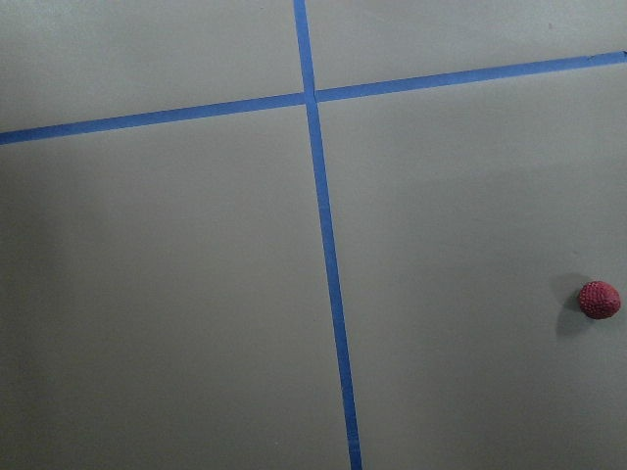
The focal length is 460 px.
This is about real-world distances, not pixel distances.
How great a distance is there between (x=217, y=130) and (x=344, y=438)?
28.6 cm

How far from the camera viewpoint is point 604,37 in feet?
1.240

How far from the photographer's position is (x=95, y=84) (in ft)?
1.266

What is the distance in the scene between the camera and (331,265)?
39.0cm

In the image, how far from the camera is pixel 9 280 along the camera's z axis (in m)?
0.394

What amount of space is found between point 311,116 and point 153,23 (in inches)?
6.06

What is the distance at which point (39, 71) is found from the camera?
38.6 cm

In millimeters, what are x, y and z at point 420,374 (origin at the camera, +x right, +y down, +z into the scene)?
(92, 118, 392)

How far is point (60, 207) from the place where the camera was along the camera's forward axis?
39.0cm

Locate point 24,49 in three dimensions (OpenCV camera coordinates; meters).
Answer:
(-0.246, -0.160, 0.386)

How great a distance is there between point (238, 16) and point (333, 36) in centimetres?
8.2

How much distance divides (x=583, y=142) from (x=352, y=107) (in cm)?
19.6

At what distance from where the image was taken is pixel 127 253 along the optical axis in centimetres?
39.1

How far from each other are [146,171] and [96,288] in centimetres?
11.0

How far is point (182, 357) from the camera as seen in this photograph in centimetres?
39.4

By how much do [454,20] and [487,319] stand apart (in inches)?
10.00

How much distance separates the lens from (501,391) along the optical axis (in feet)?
1.286

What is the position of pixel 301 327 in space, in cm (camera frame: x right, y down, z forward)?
(-1.1, 7.7, 39.2)
